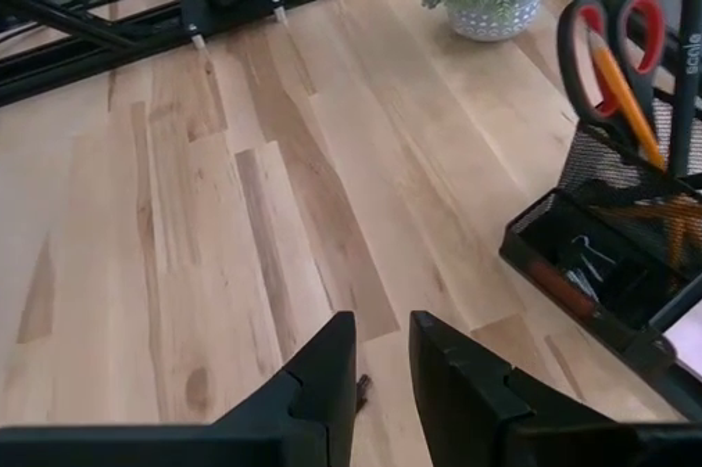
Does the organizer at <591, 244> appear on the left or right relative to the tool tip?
Right, that's it.
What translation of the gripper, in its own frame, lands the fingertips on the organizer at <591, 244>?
It's 6.3 inches right, 2.0 inches down and 7.8 inches forward.
